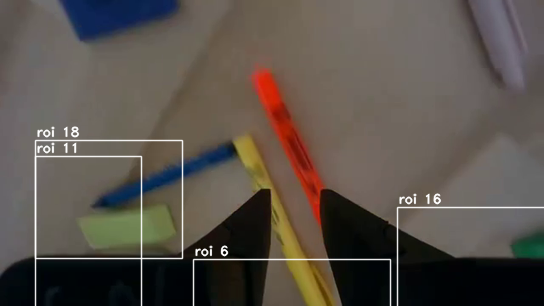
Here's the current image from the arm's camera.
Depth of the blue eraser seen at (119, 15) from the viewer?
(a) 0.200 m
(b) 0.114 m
(b) 0.114 m
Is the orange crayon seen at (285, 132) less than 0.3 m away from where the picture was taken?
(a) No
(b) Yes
(b) Yes
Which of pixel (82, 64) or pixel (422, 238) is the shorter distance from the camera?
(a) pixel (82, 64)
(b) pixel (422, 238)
(a) pixel (82, 64)
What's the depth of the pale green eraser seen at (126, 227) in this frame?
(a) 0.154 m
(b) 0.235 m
(a) 0.154 m
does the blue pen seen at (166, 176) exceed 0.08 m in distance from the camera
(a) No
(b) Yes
(b) Yes
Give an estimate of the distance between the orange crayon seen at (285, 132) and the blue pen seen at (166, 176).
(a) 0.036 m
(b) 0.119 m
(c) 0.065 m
(c) 0.065 m
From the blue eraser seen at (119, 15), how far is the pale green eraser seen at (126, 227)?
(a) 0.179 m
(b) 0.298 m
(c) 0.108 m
(c) 0.108 m
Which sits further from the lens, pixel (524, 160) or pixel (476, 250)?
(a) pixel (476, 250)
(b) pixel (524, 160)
(a) pixel (476, 250)
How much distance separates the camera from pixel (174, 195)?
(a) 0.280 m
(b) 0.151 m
(b) 0.151 m
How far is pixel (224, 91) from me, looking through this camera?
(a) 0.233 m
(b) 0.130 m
(b) 0.130 m
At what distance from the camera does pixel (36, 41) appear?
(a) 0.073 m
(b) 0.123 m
(b) 0.123 m
